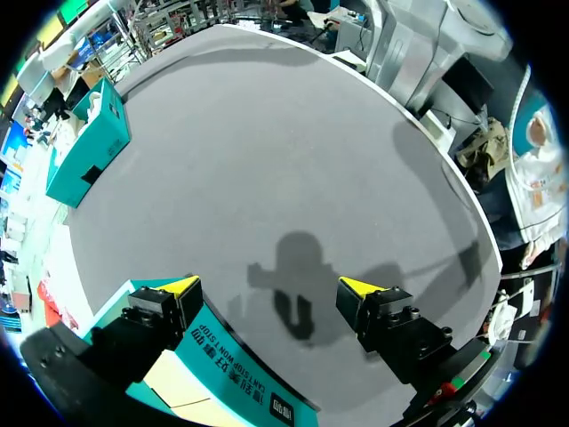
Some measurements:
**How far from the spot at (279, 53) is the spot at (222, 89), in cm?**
24.4

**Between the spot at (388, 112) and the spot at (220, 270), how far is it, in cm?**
51.4

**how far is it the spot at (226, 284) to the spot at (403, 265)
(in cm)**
30.6

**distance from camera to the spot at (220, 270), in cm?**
28.3

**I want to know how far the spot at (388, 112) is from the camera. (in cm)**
36.5

